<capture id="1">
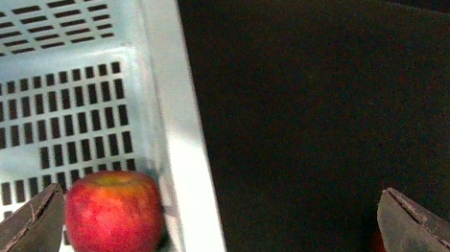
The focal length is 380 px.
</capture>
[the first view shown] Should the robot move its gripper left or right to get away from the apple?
right

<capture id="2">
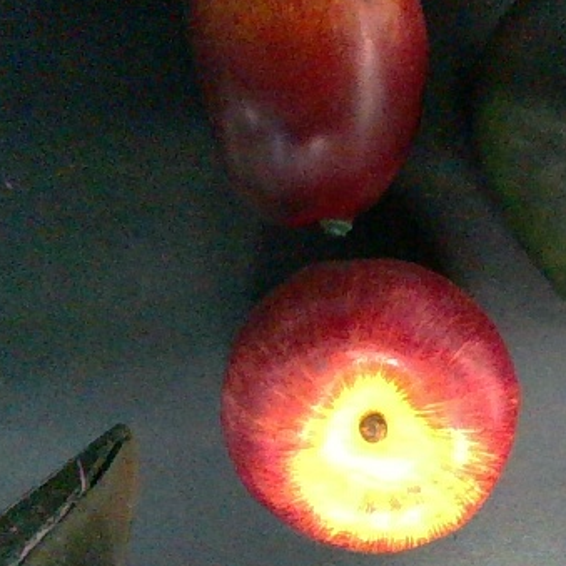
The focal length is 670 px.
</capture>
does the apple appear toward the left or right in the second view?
right

